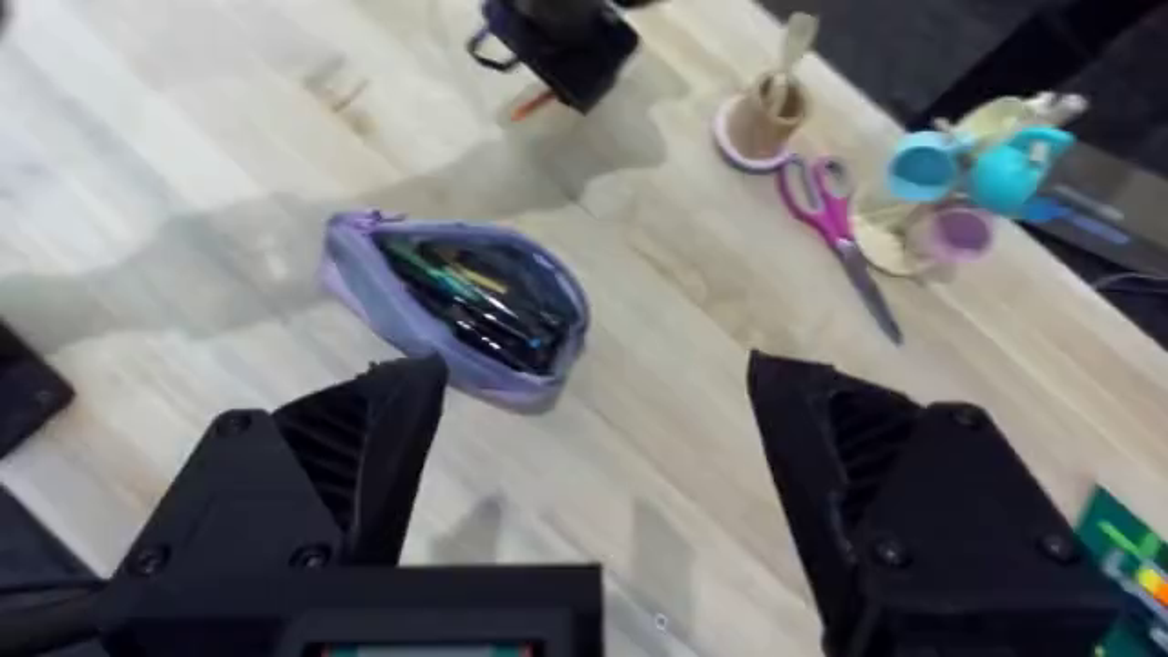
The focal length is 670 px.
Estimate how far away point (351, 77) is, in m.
0.598
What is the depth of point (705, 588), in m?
0.530
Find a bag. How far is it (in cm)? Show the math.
Location: (367, 283)
Edges: (327, 229), (577, 354)
Apparent span = √((577 - 327)² + (354 - 229)²) = 280 px
Real span ≈ 20.7 cm
Depth = focal length · real span / apparent span = 670 · 20.7 / 280 = 49.5 cm
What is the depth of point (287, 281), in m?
0.537
